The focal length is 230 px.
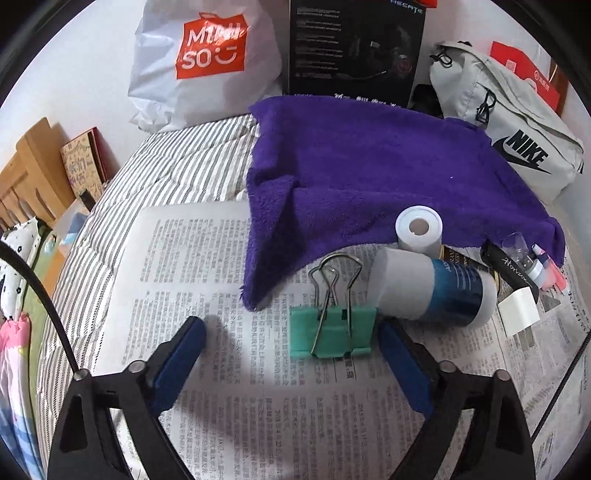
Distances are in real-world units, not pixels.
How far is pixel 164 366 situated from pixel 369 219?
0.126 metres

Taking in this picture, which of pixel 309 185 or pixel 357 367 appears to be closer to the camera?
pixel 357 367

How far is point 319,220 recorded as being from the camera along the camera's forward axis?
124 millimetres

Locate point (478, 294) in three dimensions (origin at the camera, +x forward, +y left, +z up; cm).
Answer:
(8.8, -9.8, -2.0)

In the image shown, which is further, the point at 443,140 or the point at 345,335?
the point at 443,140

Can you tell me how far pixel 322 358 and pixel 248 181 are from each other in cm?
9.7

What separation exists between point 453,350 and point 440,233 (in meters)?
0.071

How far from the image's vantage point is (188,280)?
0.129m

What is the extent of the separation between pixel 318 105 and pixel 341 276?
0.736ft

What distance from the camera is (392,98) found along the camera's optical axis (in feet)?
0.945

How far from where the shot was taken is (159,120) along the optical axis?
0.247 metres

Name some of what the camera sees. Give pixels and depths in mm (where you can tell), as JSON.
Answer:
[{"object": "white roll", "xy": [419, 231], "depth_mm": 113}, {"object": "Miniso bag", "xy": [200, 59]}, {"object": "blue-and-white bottle", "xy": [436, 292], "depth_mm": 91}, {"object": "green binder clip", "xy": [331, 332], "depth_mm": 100}, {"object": "newspaper", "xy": [207, 259], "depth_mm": 138}, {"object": "black headset box", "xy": [355, 48]}]

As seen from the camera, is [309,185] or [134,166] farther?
[134,166]

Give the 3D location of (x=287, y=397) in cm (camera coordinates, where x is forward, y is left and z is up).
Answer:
(9.4, 0.2, -6.8)

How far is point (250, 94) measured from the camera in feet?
0.830

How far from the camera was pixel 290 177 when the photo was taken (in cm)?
12.7

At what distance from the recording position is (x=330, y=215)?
12.2cm

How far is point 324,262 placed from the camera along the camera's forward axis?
0.138 metres
